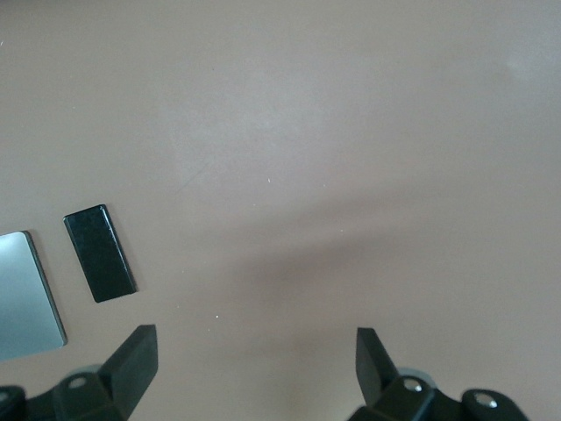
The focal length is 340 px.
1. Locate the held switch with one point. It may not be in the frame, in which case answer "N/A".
N/A
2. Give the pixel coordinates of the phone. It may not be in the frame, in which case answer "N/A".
(100, 253)
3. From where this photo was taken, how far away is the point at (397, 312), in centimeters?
58.4 cm.
